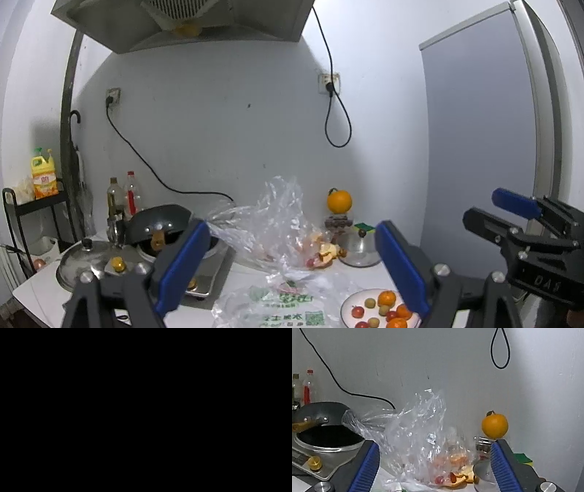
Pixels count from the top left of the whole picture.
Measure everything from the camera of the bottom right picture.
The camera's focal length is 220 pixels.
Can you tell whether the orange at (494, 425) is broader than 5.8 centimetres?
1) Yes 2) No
1
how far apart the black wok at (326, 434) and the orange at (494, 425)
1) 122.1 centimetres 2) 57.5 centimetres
2
